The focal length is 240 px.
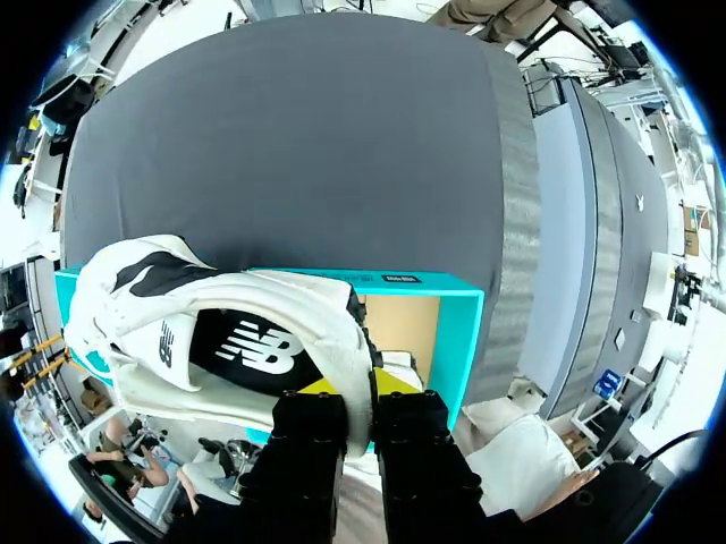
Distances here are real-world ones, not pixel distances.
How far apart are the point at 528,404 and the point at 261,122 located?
221.1 centimetres

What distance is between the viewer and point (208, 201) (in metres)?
0.39

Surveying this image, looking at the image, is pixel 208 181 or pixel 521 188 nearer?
pixel 208 181

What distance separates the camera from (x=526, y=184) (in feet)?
1.36

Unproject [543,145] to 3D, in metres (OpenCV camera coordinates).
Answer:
(0.475, -0.344, 0.415)

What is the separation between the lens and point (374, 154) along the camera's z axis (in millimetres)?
391

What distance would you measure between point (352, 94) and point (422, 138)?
0.536 ft

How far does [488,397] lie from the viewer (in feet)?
1.67

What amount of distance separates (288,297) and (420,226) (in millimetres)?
357

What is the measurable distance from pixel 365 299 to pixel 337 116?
35.0 centimetres

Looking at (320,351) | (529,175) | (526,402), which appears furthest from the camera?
(526,402)

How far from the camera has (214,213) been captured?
391 millimetres

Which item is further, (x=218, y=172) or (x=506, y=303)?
(x=506, y=303)

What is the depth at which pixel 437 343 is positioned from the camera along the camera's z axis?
0.45 metres

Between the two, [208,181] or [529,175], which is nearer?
[208,181]

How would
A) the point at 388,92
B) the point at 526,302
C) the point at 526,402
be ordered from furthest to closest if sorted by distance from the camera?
the point at 526,402
the point at 526,302
the point at 388,92

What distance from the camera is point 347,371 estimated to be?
9.4 cm

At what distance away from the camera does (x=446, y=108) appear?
37.7cm

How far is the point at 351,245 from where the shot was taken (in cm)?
41.8

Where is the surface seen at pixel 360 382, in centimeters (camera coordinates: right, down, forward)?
(0.0, 4.4, 9.5)

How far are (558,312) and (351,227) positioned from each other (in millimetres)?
762

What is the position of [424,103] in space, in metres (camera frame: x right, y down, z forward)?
(0.127, -0.347, 0.374)

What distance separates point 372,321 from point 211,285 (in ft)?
1.19
